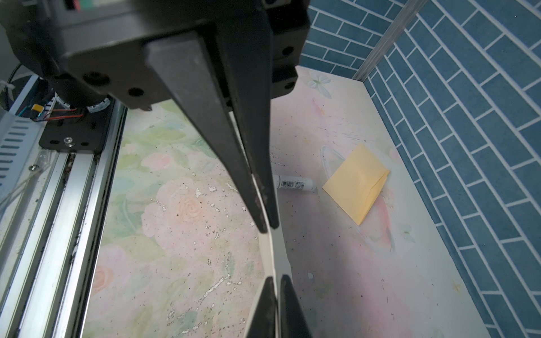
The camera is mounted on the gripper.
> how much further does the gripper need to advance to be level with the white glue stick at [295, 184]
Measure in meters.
0.274
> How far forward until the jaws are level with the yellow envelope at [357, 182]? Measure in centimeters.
35.7
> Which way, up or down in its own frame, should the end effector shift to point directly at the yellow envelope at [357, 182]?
down
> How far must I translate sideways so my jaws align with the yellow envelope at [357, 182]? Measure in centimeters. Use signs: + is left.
-21.1
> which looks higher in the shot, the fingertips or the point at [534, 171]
the point at [534, 171]
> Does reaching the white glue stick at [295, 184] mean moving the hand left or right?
right
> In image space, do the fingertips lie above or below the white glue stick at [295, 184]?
below
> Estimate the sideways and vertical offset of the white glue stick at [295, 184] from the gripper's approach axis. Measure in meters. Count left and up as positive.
[-0.045, -0.098]
